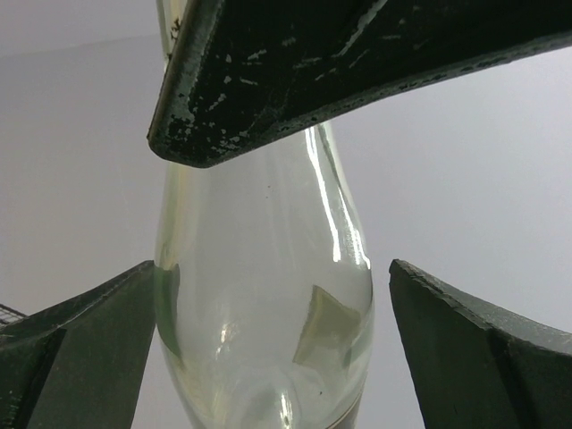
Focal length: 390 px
Based on this photo, what's the distance between point (441, 367) and point (66, 318), in millimeters? A rough figure will do. Answer: Approximately 100mm.
Based on this photo, what's the distance between point (273, 302) and point (567, 144), in millimeters? A rough figure will do. Answer: Approximately 751mm.
Based on this photo, what's the distance between point (218, 258) and point (67, 400), in millimeters? A rough figure will do. Answer: Approximately 69mm.
Which one is less deep in the scene, point (67, 400) or point (273, 302)? Answer: Looks like point (67, 400).
How far is point (218, 258) from me, looking through this camera, in millimeters? A rough figure will do. Answer: Approximately 131mm.
What distance separates point (567, 144) from the camera, in millimeters? A rough figure will do. Answer: Depth: 675mm.
